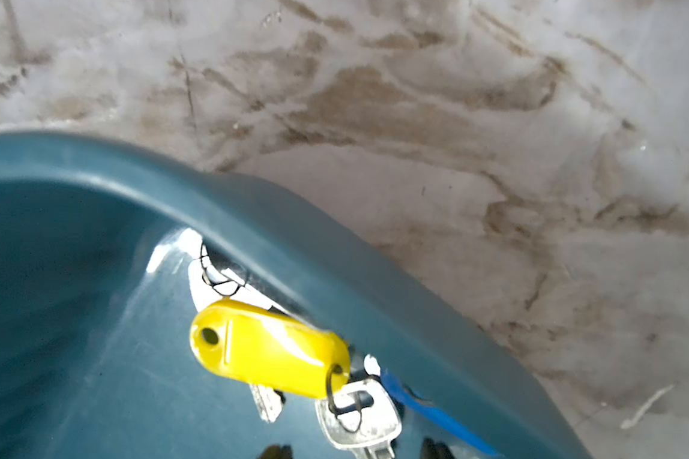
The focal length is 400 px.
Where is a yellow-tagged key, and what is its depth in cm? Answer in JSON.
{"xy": [252, 345], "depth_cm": 11.6}
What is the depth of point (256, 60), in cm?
10.9
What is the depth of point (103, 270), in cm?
11.3
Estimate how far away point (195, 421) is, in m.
0.132
